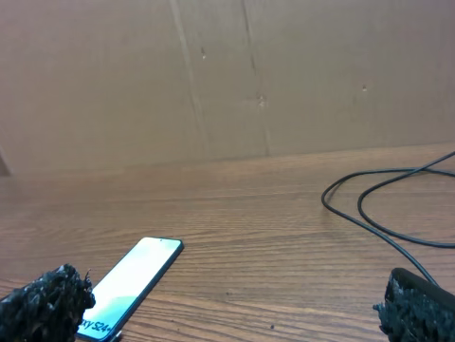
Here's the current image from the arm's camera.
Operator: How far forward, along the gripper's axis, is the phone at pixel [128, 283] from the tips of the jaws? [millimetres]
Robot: 209 mm
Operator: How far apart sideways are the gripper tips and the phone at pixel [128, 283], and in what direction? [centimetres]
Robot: left 13.5 cm
